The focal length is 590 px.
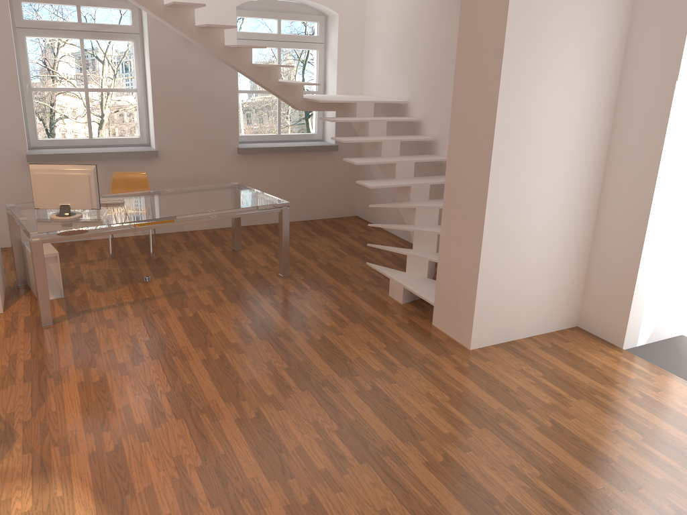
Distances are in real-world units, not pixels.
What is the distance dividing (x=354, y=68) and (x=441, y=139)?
195 centimetres

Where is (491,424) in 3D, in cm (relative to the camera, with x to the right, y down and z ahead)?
(89, 100, 357)

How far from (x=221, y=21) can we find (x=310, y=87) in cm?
303

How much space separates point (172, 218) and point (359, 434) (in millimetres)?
2586

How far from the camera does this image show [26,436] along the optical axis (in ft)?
10.8

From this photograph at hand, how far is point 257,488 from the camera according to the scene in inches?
117

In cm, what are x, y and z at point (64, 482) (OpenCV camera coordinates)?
(-139, 112, 295)

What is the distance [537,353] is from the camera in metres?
4.47

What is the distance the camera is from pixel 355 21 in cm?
747

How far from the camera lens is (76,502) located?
2.83 m

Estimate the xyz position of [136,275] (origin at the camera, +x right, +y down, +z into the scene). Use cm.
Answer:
(-201, 17, 577)

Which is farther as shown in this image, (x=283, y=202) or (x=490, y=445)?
(x=283, y=202)

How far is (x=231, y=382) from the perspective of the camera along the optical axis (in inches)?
154

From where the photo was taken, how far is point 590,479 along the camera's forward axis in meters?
3.12

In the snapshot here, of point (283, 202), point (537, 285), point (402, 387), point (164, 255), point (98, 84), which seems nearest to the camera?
point (402, 387)

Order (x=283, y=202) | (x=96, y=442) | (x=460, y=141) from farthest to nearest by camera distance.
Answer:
(x=283, y=202), (x=460, y=141), (x=96, y=442)

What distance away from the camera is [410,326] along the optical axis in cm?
486

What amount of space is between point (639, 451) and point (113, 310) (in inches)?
157

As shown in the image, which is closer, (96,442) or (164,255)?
(96,442)

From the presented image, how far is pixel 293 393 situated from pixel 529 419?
1.47 meters

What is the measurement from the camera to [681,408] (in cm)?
381

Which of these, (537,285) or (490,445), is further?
(537,285)

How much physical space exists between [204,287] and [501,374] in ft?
9.22
